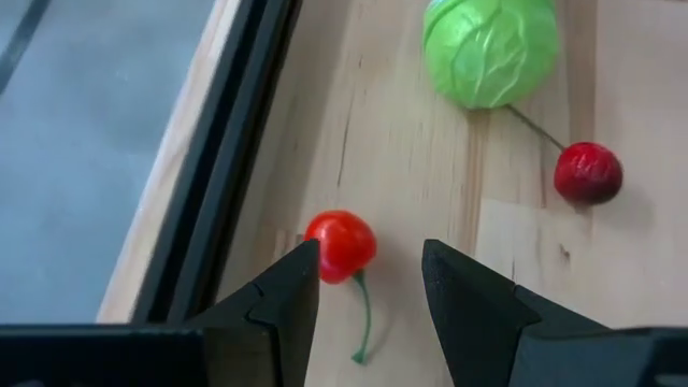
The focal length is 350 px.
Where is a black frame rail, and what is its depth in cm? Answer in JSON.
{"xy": [177, 291], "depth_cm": 11.7}
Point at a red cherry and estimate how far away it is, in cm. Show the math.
Position in the image: (588, 172)
Opposite edges: (588, 142), (588, 204)
Apparent span = 204 - 142 = 62 px
Physical span ≈ 2.3 cm
Depth = focal length · physical span / apparent span = 350 · 2.3 / 62 = 13.0 cm
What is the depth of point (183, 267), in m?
0.119
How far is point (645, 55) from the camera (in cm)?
14.6
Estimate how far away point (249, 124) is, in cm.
13.7
